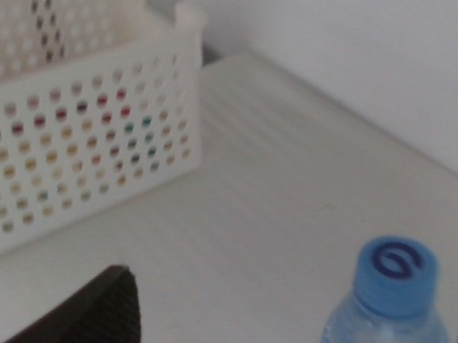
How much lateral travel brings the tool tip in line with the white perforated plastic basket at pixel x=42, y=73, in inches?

Left: 6 inches

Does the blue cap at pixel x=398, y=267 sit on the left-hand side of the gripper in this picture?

No

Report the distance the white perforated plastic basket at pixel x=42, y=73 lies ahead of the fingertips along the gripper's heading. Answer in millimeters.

259 millimeters

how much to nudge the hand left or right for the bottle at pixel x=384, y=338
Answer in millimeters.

Right: 35 millimeters

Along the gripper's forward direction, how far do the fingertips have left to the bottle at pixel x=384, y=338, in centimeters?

7 centimeters

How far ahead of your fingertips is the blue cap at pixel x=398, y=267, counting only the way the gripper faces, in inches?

3 inches

